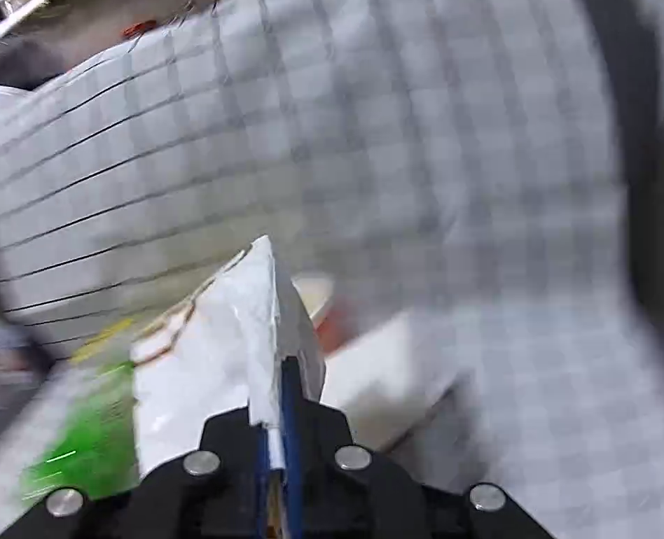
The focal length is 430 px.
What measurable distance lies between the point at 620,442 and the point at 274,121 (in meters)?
0.369

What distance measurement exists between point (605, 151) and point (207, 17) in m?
0.371

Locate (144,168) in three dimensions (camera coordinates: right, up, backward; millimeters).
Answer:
(-169, 94, -361)

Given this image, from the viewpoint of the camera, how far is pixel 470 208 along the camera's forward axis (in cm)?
35.0

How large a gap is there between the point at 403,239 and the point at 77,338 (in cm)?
41.5

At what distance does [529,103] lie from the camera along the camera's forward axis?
310 millimetres

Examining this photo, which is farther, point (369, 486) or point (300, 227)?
point (300, 227)

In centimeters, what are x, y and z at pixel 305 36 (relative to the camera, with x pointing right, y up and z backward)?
(-1.7, 19.5, -32.5)

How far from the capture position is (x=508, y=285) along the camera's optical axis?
37.3cm

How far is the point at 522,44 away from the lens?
0.297m

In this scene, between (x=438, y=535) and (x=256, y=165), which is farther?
(x=256, y=165)

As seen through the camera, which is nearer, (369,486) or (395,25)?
(369,486)

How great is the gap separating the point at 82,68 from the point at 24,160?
0.413 ft

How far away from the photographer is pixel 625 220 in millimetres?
325

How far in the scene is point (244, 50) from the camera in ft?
1.082

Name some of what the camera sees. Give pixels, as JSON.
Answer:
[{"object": "white paper bag", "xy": [213, 355]}]

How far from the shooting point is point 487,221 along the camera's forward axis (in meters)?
0.350

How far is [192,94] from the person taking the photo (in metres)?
0.340
